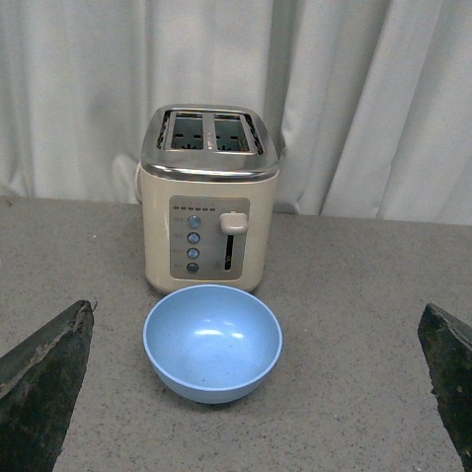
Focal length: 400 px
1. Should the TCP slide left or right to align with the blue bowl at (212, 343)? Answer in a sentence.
Aligning the TCP with the blue bowl requires a shift to the left.
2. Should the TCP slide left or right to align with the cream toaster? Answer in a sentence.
Aligning the TCP with the cream toaster requires a shift to the left.
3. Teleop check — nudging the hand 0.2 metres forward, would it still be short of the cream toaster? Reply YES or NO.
YES
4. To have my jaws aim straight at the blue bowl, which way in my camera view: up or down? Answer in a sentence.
In this camera frame, the fingers aim at the blue bowl once they move down.
